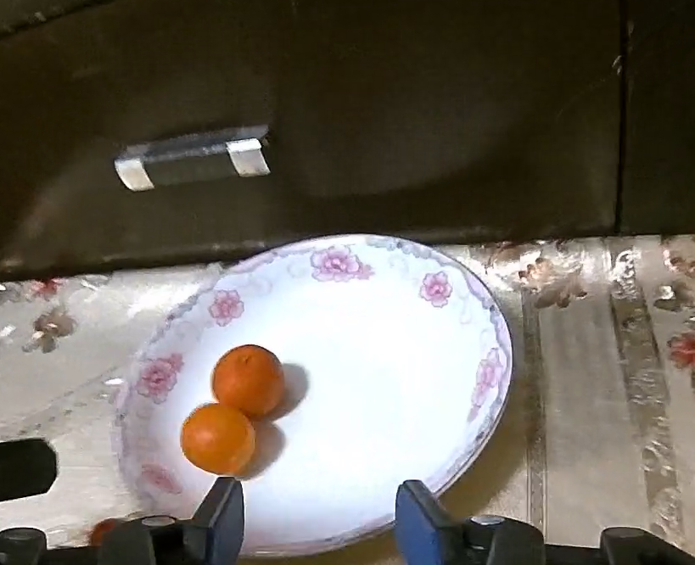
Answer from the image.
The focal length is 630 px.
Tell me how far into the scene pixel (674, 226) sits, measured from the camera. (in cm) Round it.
31 centimetres

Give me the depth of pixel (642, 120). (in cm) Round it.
28 centimetres

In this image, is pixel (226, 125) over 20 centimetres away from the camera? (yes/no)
Yes

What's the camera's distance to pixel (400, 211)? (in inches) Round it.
13 inches

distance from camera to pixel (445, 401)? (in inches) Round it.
10 inches

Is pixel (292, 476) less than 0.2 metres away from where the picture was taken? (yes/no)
No

